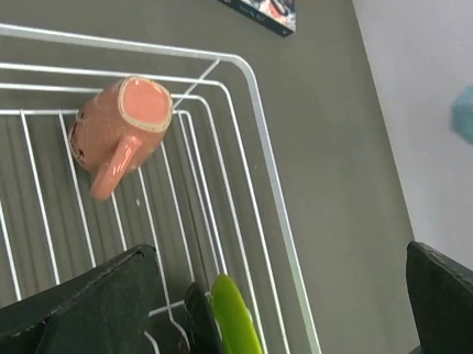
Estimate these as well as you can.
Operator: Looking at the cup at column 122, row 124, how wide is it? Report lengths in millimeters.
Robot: ~63 mm
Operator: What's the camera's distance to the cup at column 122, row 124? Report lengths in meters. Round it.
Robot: ~0.32 m
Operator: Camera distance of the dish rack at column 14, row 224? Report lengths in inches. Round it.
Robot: ~14 in
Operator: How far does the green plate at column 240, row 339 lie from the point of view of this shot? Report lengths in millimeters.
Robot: ~329 mm
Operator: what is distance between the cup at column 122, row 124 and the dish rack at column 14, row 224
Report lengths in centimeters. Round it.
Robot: ~13 cm
